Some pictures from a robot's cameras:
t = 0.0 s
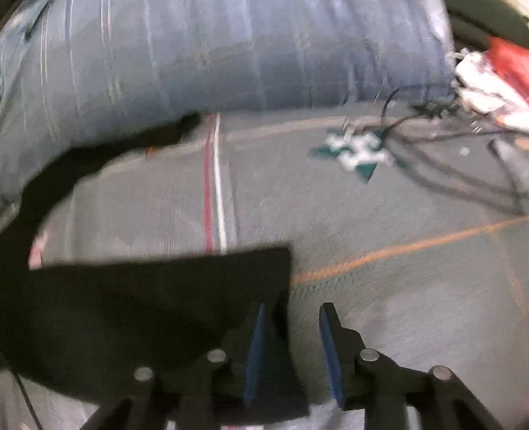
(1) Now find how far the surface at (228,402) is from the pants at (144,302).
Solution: Roughly 117 mm
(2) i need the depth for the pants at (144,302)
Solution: Roughly 148 mm
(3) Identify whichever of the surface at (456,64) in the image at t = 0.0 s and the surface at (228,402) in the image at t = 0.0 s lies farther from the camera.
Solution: The surface at (456,64) in the image at t = 0.0 s
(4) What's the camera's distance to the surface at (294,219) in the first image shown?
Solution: Roughly 185 mm
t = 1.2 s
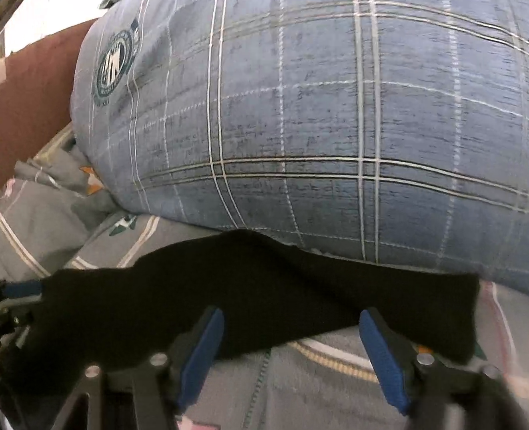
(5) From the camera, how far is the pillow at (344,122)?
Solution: Roughly 199 mm
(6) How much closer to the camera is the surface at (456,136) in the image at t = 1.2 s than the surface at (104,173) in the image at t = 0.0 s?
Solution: 135 mm
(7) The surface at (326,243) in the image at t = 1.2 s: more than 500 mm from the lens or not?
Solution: Nope
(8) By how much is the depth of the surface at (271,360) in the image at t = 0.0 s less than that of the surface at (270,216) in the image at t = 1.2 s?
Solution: 160 mm
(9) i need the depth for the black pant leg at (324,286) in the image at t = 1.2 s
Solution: Roughly 196 mm
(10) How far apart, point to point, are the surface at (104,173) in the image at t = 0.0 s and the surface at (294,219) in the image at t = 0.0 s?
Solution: Roughly 279 mm
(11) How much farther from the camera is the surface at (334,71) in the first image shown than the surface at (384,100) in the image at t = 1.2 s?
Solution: 180 mm
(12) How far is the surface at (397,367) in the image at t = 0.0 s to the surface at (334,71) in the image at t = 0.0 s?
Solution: Roughly 426 mm
